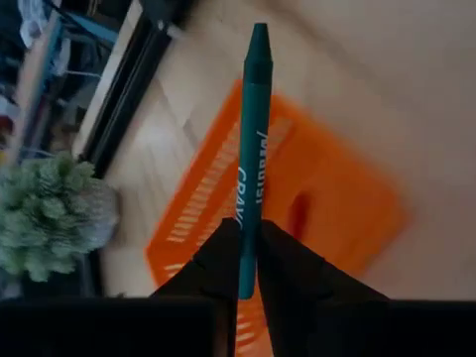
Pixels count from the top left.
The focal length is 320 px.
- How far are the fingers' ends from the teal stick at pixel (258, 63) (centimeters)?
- approximately 5.6cm
